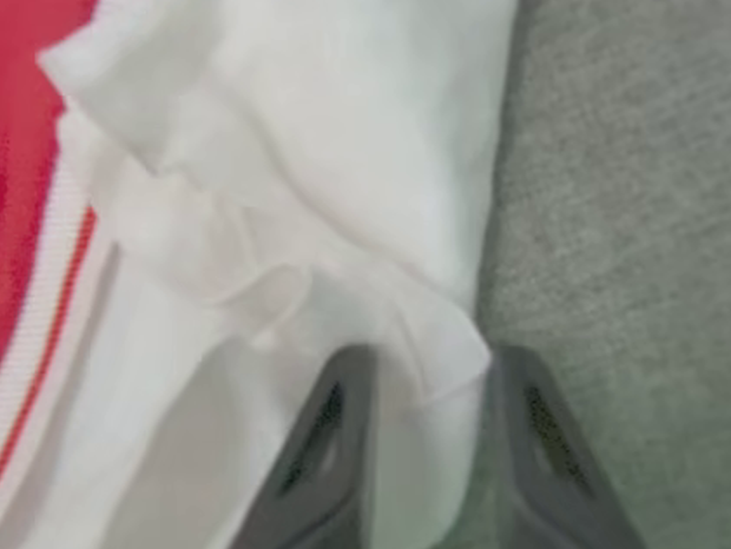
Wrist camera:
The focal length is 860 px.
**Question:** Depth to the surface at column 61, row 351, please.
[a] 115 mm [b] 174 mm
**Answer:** a

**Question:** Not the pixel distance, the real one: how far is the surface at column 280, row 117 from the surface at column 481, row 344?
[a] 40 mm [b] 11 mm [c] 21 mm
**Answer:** a

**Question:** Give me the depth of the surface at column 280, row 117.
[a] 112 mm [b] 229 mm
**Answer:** a

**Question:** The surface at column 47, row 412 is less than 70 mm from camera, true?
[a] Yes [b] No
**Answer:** b

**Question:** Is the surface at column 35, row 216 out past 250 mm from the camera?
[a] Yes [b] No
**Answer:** b

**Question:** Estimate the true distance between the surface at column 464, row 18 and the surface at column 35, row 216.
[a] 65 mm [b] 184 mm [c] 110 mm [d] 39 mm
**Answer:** a

